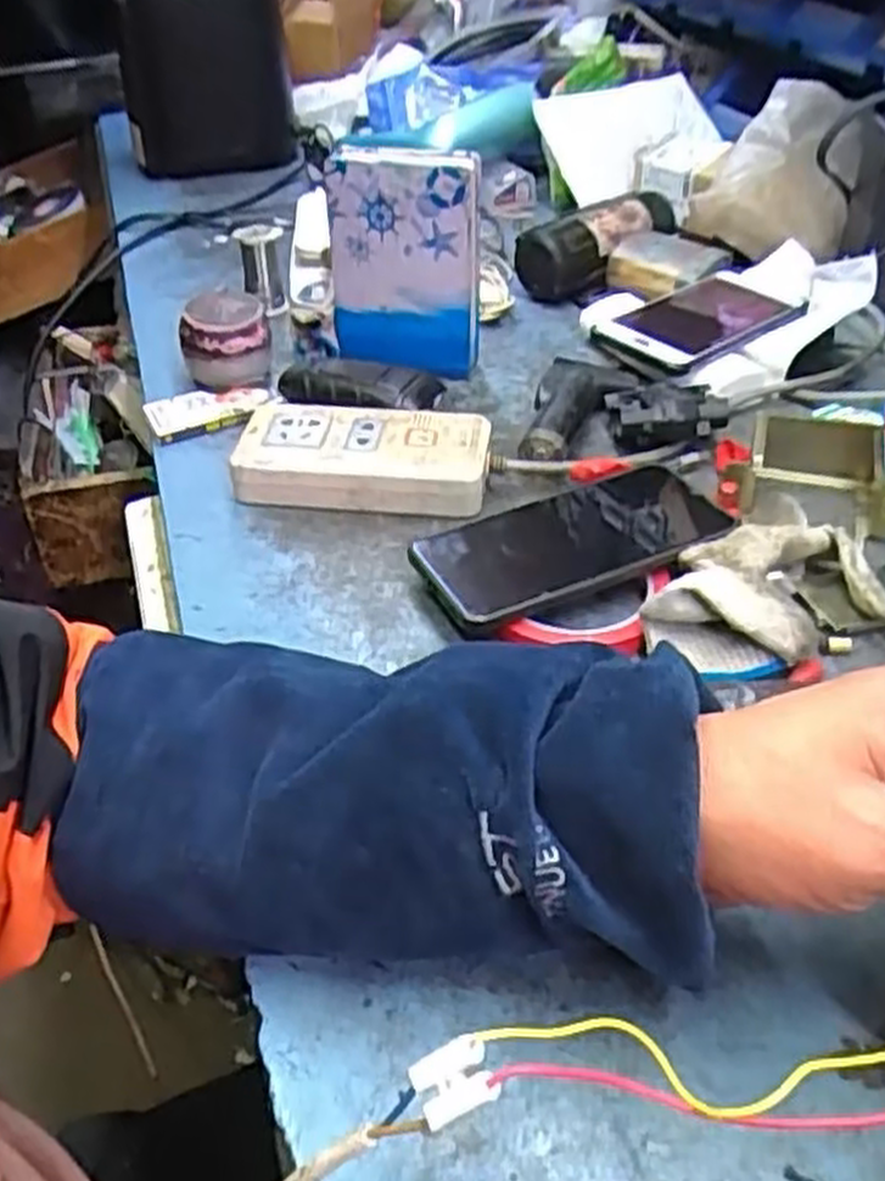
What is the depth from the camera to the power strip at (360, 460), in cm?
58.4
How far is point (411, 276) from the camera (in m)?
0.627
